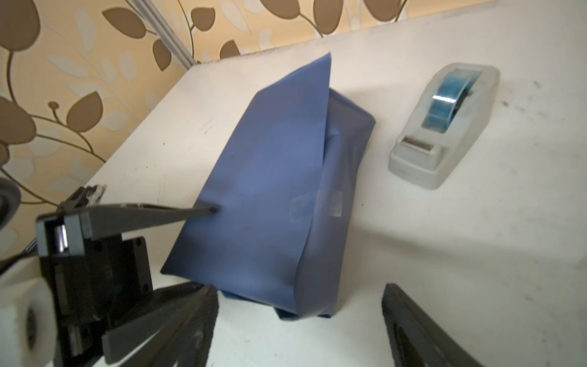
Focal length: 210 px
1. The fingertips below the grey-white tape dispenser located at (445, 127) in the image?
yes
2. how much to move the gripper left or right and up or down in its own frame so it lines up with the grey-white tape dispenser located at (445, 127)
5.3 inches right, then 1.7 inches up
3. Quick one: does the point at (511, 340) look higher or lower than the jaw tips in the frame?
lower
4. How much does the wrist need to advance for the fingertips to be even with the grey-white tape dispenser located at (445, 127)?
5.1 inches
